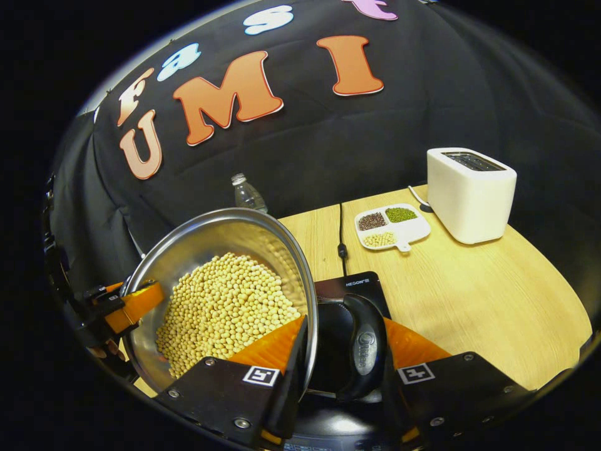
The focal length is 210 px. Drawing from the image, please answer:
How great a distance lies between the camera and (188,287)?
0.244 metres

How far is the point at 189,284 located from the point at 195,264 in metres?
0.035

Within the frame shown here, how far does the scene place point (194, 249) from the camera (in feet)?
0.866

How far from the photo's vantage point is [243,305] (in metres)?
0.200

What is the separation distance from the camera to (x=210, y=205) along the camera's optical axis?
763 millimetres

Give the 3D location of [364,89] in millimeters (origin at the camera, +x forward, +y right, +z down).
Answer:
(476, 167, -477)

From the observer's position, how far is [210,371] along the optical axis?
65 millimetres

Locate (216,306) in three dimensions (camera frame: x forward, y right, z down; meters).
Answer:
(0.206, -0.101, 0.101)

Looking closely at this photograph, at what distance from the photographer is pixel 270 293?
0.206 metres

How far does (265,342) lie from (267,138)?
65.1cm

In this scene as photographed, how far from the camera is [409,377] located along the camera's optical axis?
0.051 meters

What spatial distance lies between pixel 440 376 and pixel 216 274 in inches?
10.17

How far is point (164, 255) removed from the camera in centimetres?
24.5

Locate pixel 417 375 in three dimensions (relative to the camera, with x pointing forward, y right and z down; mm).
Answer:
(51, 44, 68)

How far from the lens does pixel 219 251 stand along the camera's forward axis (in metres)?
0.266
